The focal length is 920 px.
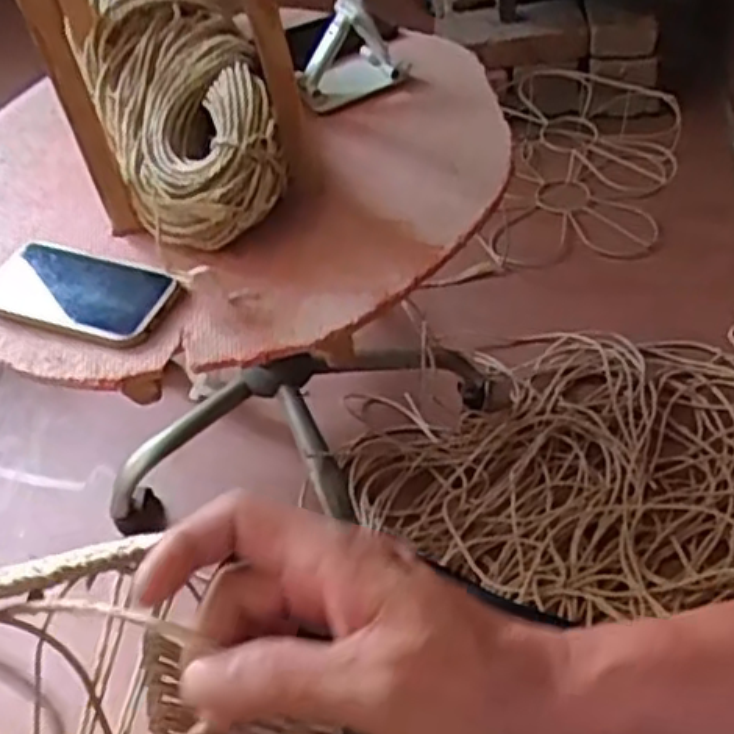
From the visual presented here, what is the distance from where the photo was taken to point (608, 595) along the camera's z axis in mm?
939

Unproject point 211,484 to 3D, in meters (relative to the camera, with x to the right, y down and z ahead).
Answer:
(-0.189, 0.146, 1.129)

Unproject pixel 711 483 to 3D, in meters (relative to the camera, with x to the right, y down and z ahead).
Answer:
(0.399, 0.135, 1.037)

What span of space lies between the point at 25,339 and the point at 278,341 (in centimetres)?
21.3

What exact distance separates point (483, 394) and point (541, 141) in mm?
498

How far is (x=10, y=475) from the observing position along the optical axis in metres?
1.176

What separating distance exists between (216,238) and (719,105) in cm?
103.9

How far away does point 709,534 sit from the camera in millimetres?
984

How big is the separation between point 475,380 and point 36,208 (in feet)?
1.740

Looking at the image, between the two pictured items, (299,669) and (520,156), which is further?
(520,156)

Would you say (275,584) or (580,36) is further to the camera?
(580,36)

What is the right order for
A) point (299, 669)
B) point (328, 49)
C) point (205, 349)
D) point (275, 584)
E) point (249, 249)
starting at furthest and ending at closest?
point (328, 49)
point (249, 249)
point (205, 349)
point (275, 584)
point (299, 669)

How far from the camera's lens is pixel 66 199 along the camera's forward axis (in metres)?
0.878

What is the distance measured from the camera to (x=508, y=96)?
146.4 cm

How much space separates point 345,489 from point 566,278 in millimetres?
512

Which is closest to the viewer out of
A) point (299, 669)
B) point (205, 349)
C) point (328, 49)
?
point (299, 669)

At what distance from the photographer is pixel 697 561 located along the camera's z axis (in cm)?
98.0

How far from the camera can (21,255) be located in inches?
31.82

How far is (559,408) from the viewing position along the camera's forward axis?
1.132m

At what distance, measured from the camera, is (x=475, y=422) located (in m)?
1.133

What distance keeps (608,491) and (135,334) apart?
0.570 meters

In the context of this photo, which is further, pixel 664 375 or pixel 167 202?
pixel 664 375

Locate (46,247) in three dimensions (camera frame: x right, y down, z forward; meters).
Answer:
(-0.274, -0.101, 0.812)
